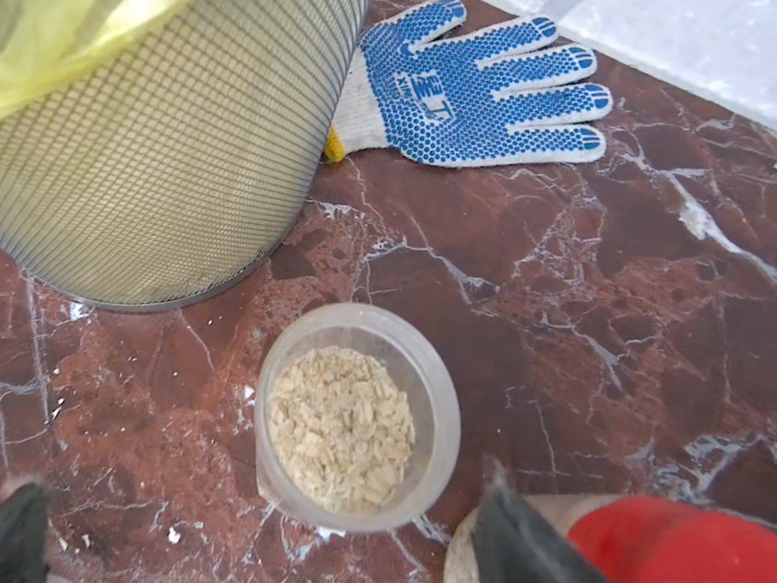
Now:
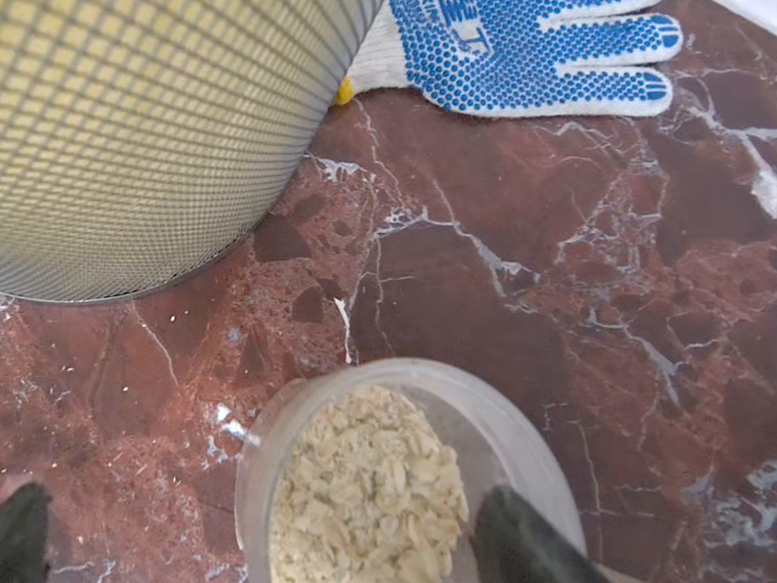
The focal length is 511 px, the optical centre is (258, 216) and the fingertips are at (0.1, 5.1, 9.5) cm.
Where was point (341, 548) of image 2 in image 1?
[328, 466]
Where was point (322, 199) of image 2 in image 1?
[323, 232]
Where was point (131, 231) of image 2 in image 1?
[176, 247]
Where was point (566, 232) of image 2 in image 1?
[520, 253]
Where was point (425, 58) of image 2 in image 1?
[400, 125]
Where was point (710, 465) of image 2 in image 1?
[651, 437]
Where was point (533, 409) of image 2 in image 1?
[497, 391]
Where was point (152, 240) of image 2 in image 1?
[193, 255]
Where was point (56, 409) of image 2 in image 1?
[124, 388]
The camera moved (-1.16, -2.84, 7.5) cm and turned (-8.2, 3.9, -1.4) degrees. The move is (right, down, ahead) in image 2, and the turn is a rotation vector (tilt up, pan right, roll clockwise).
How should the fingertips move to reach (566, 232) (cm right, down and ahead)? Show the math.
In image 1: (520, 253)
Lens distortion: small
Corrected for the turn = (520, 253) rotated by (8.2, -3.9, 1.4) degrees = (477, 185)
Shift in x = 477 − 566 = -89 px
Pixels from centre = 477 − 258 = 219 px
Depth = (focal length × move right − pixels from centre × move ahead) / shift = (511 × (-1.16) − 219 × 7.5) / (-89) = (-592.76 − 1642.5) / (-89) = -2235.26 / (-89) = 25.1 cm
Right of the camera = (x − centre x) × depth / focal length = (566 − 258) × 25.1 / 511 = 15.1 cm
Down from the camera = (y − centre y) × depth / focal length = (232 − 216) × 25.1 / 511 = 0.8 cm
From the fingertips = (right, down, depth) − fingertips = (15.1, 0.8, 25.1) − (0.1, 5.1, 9.5) = (15.0, -4.3, 15.6) cm
Is that point where the fingertips would close? no
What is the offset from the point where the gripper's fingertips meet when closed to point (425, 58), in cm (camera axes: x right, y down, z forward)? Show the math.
In image 1: (400, 125)
Lens distortion: small
Corrected for the turn = (400, 125) rotated by (8.2, -3.9, 1.4) degrees = (371, 52)
Shift in x = 371 − 425 = -54 px
Pixels from centre = 371 − 258 = 113 px
Depth = (focal length × move right − pixels from centre × move ahead) / shift = (511 × (-1.16) − 113 × 7.5) / (-54) = (-592.76 − 847.5) / (-54) = -1440.26 / (-54) = 26.7 cm
Right of the camera ≈ 8.8 cm
Down from the camera ≈ -7.7 cm
From the fingertips = (right, down, depth) − fingertips = (8.8, -7.7, 26.7) − (0.1, 5.1, 9.5) = (8.7, -12.8, 17.2) cm
Is that point where the fingertips would close? no
